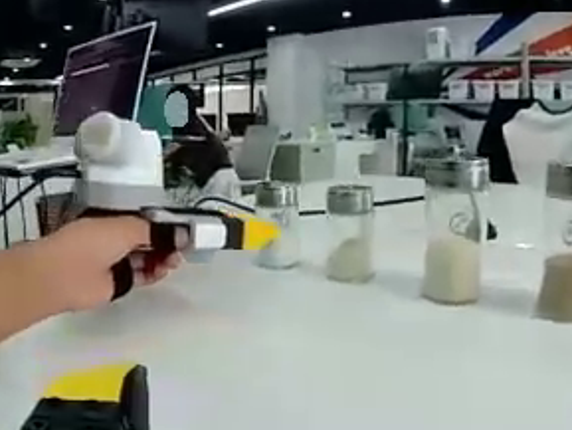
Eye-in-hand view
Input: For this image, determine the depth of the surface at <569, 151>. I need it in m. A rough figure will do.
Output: Roughly 0.96 metres
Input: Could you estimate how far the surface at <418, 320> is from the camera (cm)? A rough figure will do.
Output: Roughly 31 centimetres
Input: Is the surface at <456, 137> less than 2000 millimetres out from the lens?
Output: No
